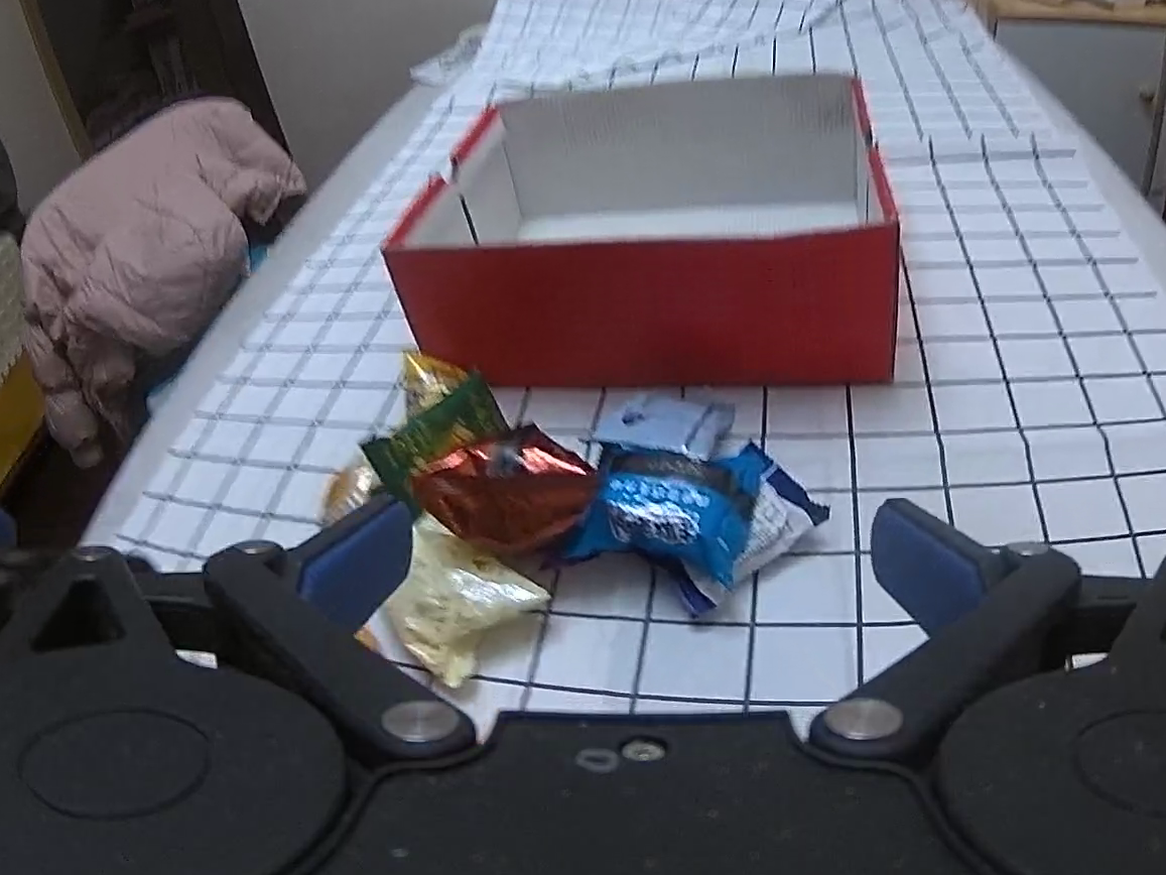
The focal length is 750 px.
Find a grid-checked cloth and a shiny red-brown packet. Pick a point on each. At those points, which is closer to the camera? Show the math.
Grid-checked cloth: at (1015, 350), depth ≈ 41.5 cm
Shiny red-brown packet: at (501, 486), depth ≈ 30.9 cm
Depths: 30.9 < 41.5
Closer to the camera: shiny red-brown packet
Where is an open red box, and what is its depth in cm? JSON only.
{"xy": [662, 299], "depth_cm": 39.0}
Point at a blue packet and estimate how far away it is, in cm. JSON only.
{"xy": [682, 511], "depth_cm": 30.7}
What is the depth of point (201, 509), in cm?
40.7
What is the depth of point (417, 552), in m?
0.32
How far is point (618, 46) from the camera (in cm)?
94.7
